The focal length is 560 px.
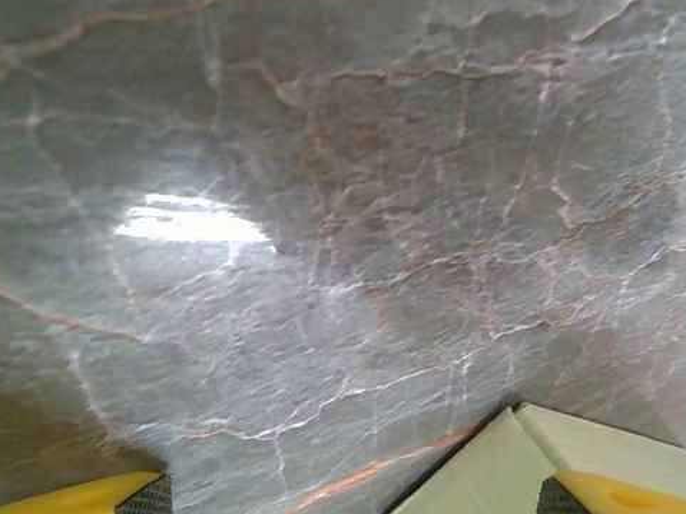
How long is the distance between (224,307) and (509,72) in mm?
46

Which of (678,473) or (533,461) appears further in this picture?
(678,473)

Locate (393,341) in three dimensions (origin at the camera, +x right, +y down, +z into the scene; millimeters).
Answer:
(8, 14, 93)

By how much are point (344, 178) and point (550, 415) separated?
9.5 centimetres

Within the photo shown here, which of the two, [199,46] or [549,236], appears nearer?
[199,46]

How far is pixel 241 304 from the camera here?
7.4cm

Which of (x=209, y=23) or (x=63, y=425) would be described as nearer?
(x=209, y=23)

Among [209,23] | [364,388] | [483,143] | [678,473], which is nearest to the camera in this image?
[209,23]

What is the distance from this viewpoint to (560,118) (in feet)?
0.252

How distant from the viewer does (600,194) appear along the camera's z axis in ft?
0.298

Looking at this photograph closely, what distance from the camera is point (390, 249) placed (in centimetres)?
7.9

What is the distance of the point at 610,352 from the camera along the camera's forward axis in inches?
5.17

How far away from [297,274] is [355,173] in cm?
1.6

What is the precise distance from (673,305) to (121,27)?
0.128 meters

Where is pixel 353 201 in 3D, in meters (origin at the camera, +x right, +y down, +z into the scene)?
(0.001, -0.007, 0.071)

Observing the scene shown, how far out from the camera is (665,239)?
109 millimetres

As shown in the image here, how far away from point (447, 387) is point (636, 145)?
54 mm

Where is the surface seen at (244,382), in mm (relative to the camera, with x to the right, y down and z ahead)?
(-15, 19, 84)

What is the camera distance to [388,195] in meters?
0.073

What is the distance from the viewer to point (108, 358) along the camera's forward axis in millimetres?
70

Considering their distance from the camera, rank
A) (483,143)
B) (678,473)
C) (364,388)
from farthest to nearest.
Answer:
(678,473)
(364,388)
(483,143)

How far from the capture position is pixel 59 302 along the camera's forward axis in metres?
0.063

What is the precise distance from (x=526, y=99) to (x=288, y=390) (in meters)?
0.055
